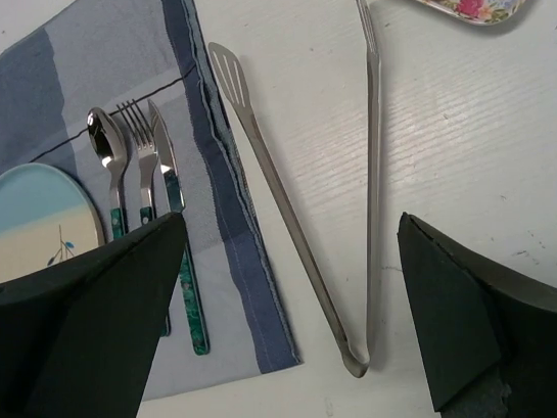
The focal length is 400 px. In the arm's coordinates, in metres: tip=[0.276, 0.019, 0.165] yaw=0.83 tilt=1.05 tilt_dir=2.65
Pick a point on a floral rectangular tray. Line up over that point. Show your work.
Floral rectangular tray: pixel (479, 5)
Where the gripper would land: (383, 223)
Gap right in the image ≈ 0.071 m
Gap up in the image ≈ 0.150 m
Image right, in the arm's axes = (cos(yaw), sin(yaw)) = (cos(0.83), sin(0.83)) = (0.675, 0.738)
Image up, in the arm's axes = (-sin(yaw), cos(yaw)) = (-0.738, 0.675)
Move = gap right * image right + gap up * image up = 0.071 * (0.675, 0.738) + 0.150 * (-0.738, 0.675) = (-0.063, 0.154) m
Goal = tip + move = (0.276, 0.019) + (-0.063, 0.154) = (0.213, 0.173) m
Length of the move = sqrt((-0.063)^2 + 0.154^2) = 0.166 m
Already lined up (within 0.02 m)? 0.166 >= 0.02, so no
